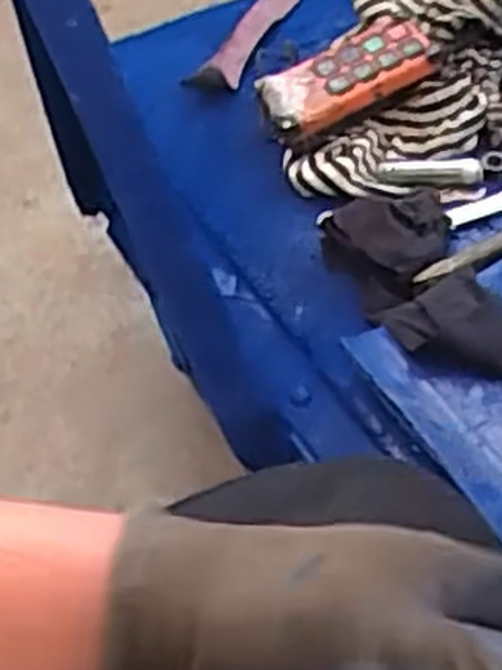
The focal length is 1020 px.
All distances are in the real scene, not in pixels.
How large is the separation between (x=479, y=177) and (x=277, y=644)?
0.589 m

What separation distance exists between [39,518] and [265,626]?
98mm

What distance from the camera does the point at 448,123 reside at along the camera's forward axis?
0.872 metres

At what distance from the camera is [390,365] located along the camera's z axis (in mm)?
712

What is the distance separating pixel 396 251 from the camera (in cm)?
75.2

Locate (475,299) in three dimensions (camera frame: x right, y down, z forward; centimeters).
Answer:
(16.3, -2.6, 73.2)

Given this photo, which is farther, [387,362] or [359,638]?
[387,362]

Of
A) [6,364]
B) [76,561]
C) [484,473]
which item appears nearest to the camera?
[76,561]

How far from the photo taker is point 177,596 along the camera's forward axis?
348mm

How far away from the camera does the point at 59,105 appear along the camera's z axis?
719 millimetres

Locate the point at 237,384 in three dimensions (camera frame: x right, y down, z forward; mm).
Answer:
(-8, 33, 728)

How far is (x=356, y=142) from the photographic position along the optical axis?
0.857m

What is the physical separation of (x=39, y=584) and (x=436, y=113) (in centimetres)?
62.3

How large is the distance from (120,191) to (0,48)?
86.0cm

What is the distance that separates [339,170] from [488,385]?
0.786ft

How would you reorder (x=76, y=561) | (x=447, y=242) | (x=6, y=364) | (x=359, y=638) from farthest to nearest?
1. (x=6, y=364)
2. (x=447, y=242)
3. (x=76, y=561)
4. (x=359, y=638)

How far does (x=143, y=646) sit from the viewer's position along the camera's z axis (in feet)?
1.146

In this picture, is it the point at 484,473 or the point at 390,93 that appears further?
the point at 390,93

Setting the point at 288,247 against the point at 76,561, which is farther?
the point at 288,247

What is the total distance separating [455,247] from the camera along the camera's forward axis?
0.779 metres

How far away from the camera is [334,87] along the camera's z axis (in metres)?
0.863

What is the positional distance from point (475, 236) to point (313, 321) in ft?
0.486

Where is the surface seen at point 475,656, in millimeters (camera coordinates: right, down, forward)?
(65, 92, 304)
